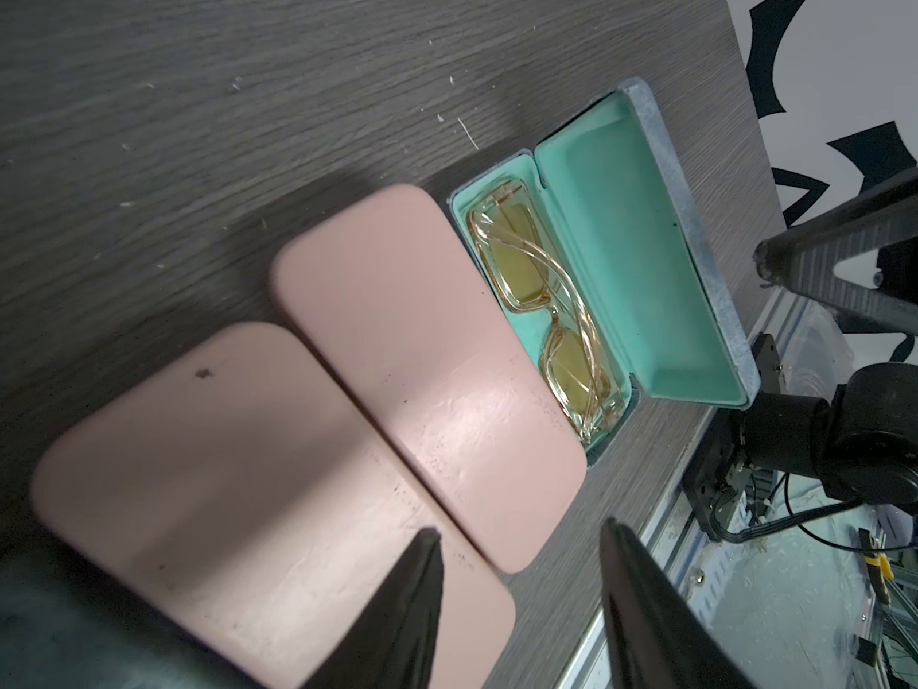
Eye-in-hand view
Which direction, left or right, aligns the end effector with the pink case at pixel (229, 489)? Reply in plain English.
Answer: Aligning the TCP with the pink case at pixel (229, 489) requires a shift to the left.
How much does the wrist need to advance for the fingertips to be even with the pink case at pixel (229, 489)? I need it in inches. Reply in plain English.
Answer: Moving straight along its axis, the tool tip reaches the level of the pink case at pixel (229, 489) after 0.7 inches.
